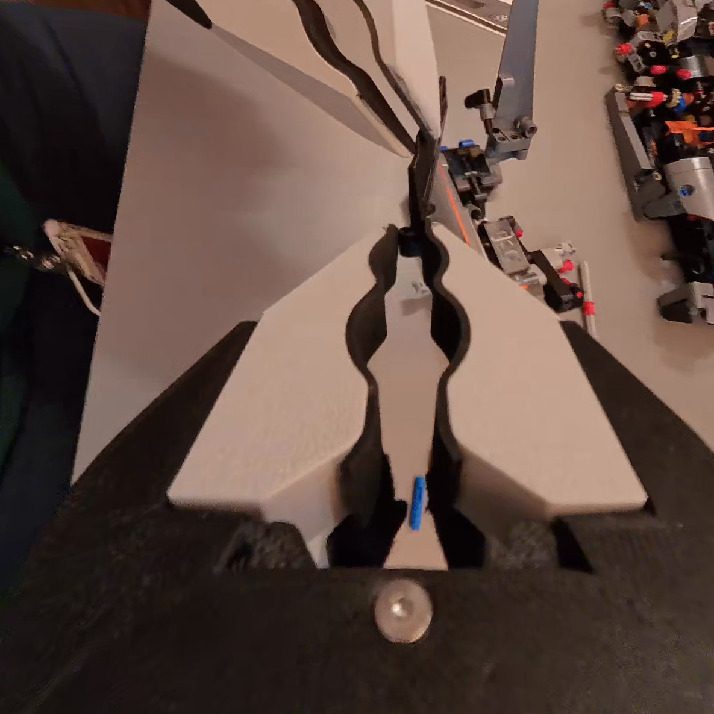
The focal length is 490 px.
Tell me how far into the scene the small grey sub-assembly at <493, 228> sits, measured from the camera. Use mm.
It's about 252 mm away.
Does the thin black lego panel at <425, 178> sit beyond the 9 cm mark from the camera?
Yes
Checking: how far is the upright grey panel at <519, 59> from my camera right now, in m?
Around 0.218 m.
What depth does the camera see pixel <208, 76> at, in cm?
Close to 27.9 cm.
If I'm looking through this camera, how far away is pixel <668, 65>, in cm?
Roughly 28.5 cm from the viewpoint.
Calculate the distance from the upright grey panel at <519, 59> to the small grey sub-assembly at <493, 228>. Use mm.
approx 88 mm
